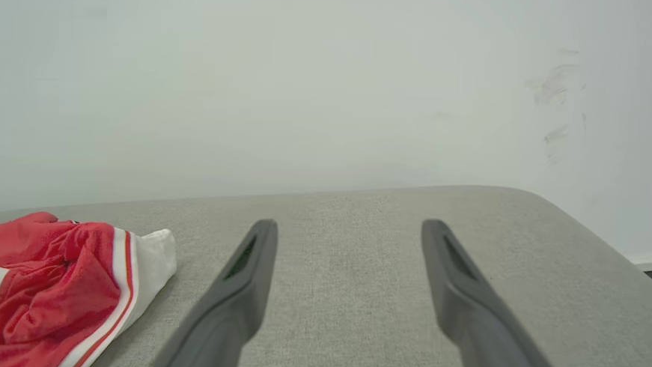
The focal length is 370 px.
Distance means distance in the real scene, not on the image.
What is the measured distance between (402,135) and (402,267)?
357 mm

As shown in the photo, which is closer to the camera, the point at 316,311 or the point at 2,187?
the point at 316,311

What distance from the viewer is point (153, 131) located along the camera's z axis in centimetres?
64.8

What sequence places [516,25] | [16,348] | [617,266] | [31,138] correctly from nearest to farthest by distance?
[16,348], [617,266], [516,25], [31,138]

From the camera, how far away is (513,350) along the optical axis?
0.064 meters

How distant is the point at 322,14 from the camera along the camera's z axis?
58.2cm

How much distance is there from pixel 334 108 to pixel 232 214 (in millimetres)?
273

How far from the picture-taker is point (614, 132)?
64.5cm

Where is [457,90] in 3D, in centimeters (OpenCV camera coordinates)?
(22.1, -15.6, 61.7)

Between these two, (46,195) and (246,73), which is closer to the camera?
(246,73)

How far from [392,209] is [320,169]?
0.813 ft

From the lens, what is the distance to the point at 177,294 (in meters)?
0.312

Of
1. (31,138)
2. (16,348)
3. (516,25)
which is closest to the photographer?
(16,348)

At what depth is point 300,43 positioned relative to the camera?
59.6cm

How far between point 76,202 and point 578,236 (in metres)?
0.806

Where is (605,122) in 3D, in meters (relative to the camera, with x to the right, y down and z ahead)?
(0.504, -0.111, 0.638)

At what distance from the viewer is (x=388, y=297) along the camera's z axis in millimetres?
295

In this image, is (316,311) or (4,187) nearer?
(316,311)

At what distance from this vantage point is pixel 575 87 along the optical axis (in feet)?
2.026

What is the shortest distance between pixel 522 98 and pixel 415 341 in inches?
20.75

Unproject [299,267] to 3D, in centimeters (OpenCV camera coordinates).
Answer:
(-2.4, 7.8, 33.8)

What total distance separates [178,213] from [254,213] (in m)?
0.098

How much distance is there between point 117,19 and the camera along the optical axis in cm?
58.9
